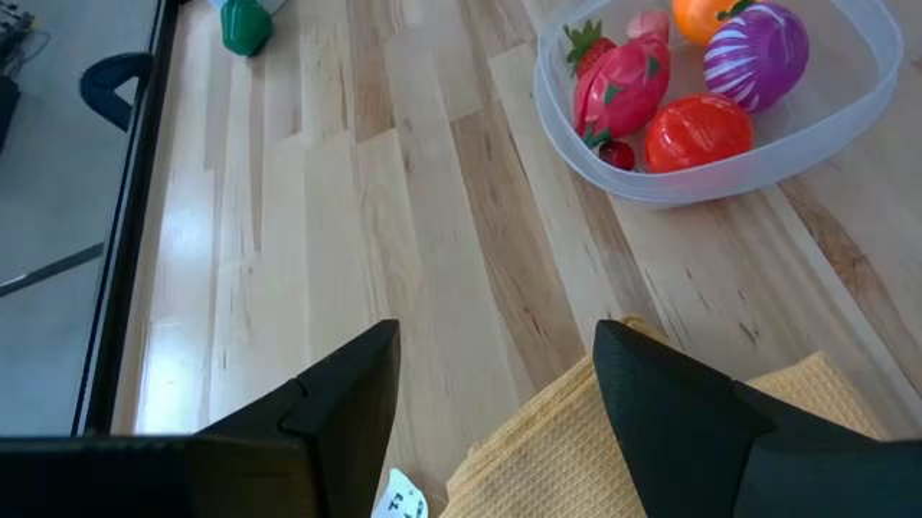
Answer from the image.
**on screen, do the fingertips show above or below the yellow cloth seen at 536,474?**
above

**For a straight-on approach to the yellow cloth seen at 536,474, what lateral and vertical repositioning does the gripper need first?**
0.023 m right; 0.111 m down

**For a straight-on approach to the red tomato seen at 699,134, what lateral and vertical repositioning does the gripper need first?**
0.116 m right; 0.036 m up

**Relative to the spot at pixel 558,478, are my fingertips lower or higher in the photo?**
higher

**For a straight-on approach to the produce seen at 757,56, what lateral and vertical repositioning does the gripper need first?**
0.144 m right; 0.075 m up

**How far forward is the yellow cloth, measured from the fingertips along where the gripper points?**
0.073 m

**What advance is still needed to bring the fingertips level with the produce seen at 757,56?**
0.172 m

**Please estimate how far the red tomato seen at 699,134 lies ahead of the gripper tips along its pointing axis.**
0.163 m

